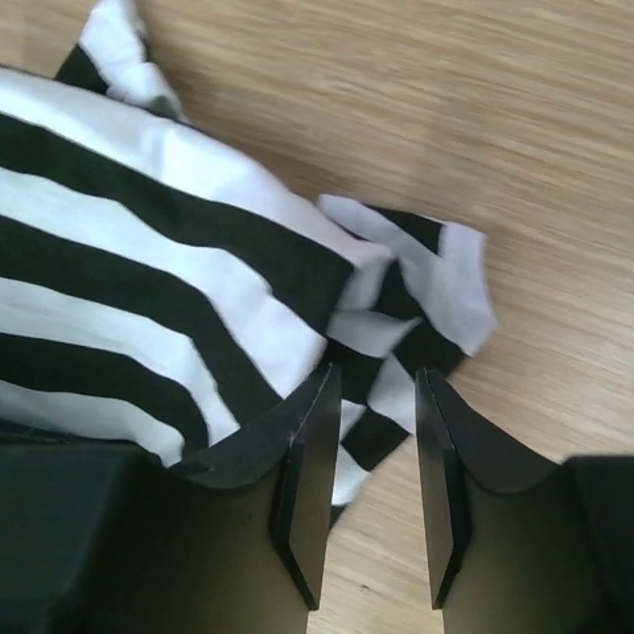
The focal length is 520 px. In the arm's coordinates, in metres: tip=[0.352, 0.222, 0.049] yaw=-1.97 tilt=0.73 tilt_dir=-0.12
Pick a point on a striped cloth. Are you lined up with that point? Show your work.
Striped cloth: at (151, 291)
Where the gripper would land, going straight down: (388, 362)
Offset right in the picture ≈ -0.073 m
Offset up in the picture ≈ 0.022 m
Picture right, in the arm's axes = (cos(yaw), sin(yaw)) = (cos(-1.97), sin(-1.97)) = (-0.389, -0.921)
Picture up, in the arm's axes = (-sin(yaw), cos(yaw)) = (0.921, -0.389)
Move = offset right × picture right + offset up × picture up = -0.073 × (-0.389, -0.921) + 0.022 × (0.921, -0.389) = (0.049, 0.059) m
Goal = tip + move = (0.352, 0.222) + (0.049, 0.059) = (0.401, 0.281) m
Length of the move = √(0.049² + 0.059²) = 0.077 m
Lined up (within 0.02 m)? 0.077 ≥ 0.02, so no
